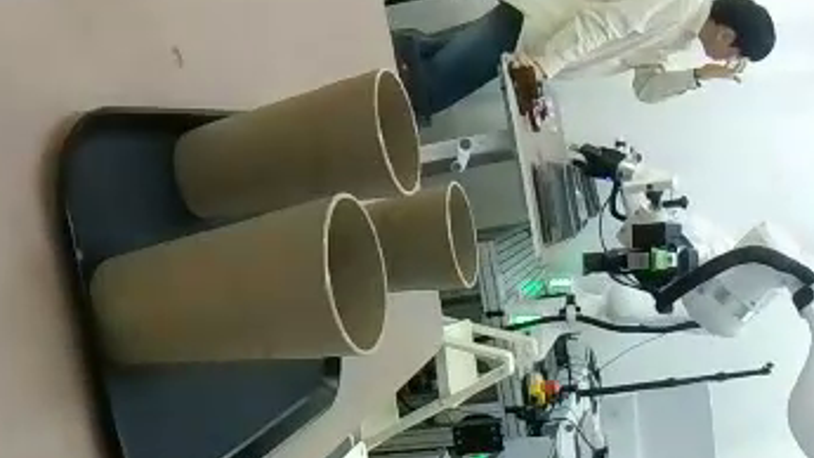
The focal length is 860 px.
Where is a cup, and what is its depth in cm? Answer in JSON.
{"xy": [326, 140], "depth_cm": 51.6}
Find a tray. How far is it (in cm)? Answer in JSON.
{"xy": [185, 428], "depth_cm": 55.7}
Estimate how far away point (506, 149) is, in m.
2.210
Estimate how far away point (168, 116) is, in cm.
54.7
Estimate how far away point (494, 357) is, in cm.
195.1
